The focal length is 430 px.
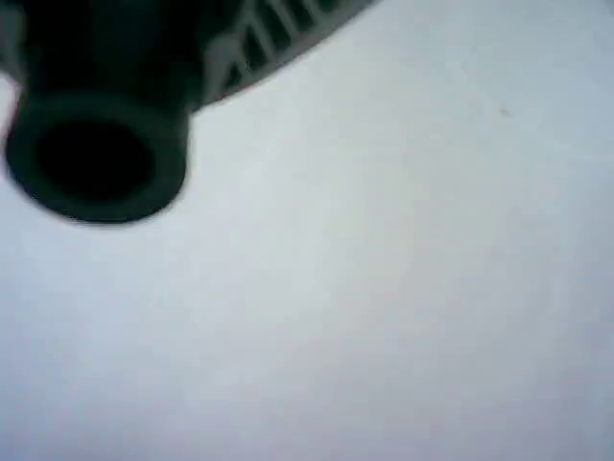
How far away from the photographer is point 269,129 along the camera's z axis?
7.37 inches

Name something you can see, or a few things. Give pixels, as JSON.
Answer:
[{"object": "black tubular sleeve", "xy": [97, 169]}]

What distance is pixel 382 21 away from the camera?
0.171m

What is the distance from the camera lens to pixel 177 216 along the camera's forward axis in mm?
202
